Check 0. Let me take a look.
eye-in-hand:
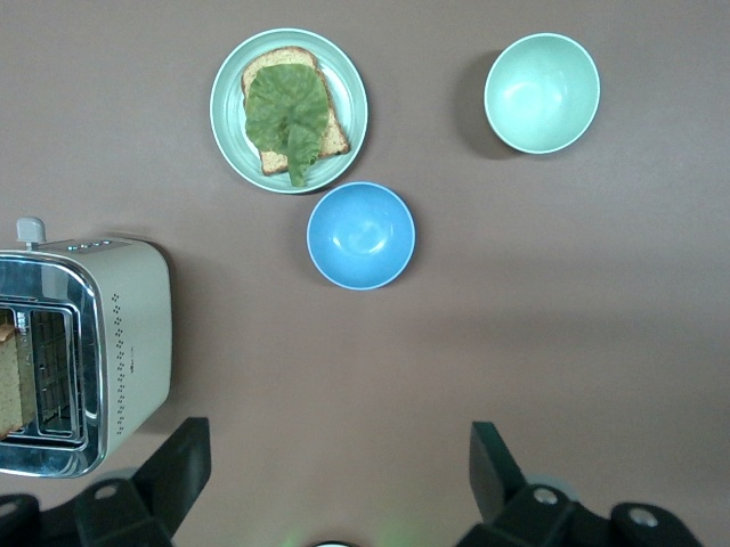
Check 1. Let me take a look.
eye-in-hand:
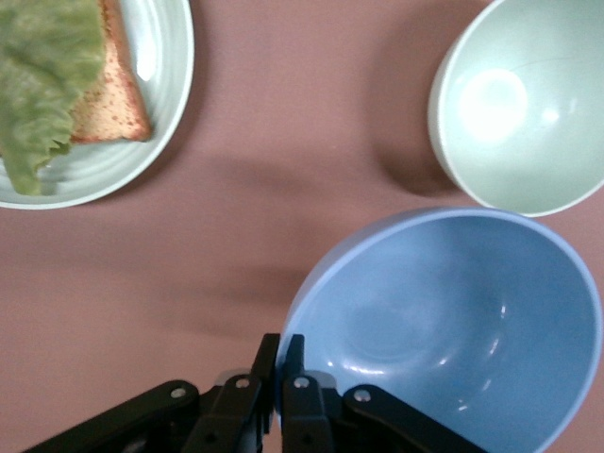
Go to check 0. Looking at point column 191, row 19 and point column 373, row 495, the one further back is point column 373, row 495.
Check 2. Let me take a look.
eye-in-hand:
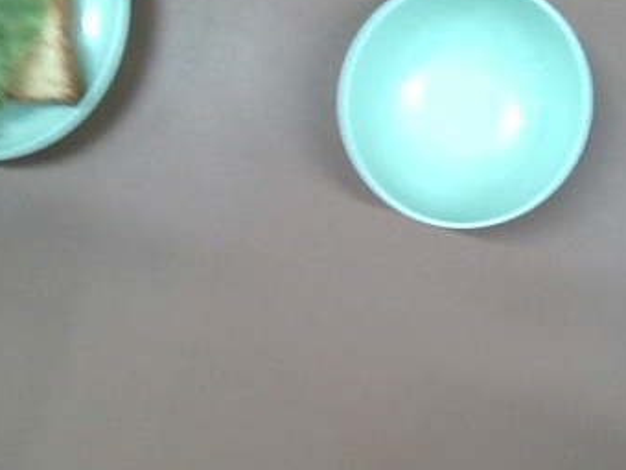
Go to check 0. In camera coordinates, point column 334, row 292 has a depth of 622 mm.
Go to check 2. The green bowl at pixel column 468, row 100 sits 430 mm from the camera.
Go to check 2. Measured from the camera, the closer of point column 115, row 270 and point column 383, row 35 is point column 383, row 35.
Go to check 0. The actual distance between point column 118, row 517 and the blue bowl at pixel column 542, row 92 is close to 610 mm.
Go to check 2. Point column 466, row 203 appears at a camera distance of 410 mm.
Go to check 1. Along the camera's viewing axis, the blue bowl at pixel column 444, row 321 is 191 mm out.
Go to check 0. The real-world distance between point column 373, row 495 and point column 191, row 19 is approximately 714 mm.
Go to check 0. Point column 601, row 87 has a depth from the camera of 563 mm.
